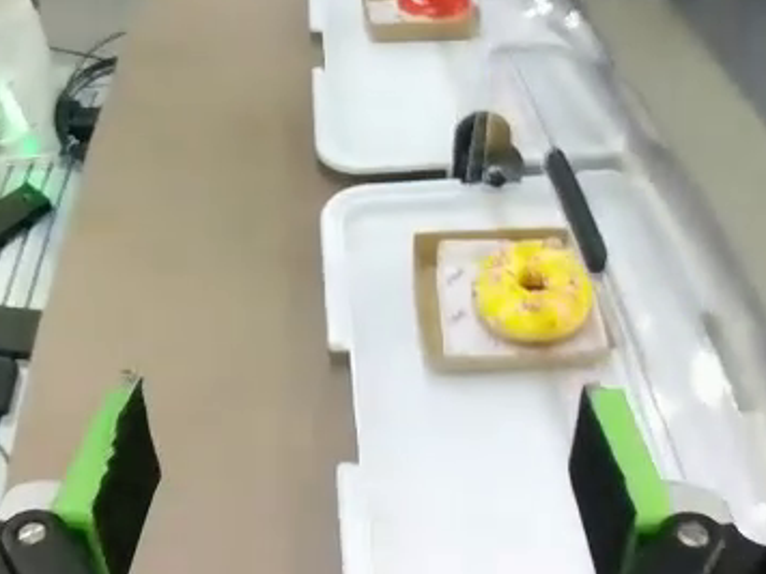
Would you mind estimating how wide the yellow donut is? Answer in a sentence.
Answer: A grasp on the yellow donut requires a jaw opening of about 0.092 m.
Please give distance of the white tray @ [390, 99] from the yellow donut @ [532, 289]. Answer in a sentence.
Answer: Measured in 3D, the distance from the white tray @ [390, 99] to the yellow donut @ [532, 289] is 0.304 m.
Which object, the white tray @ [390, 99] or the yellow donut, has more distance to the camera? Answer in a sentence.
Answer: Of the white tray @ [390, 99] and the yellow donut, the more distant from the viewpoint is the white tray.
